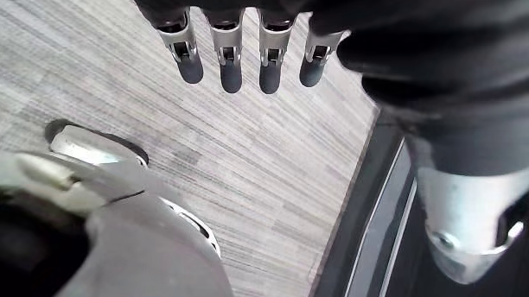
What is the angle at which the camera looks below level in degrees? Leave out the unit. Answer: 54
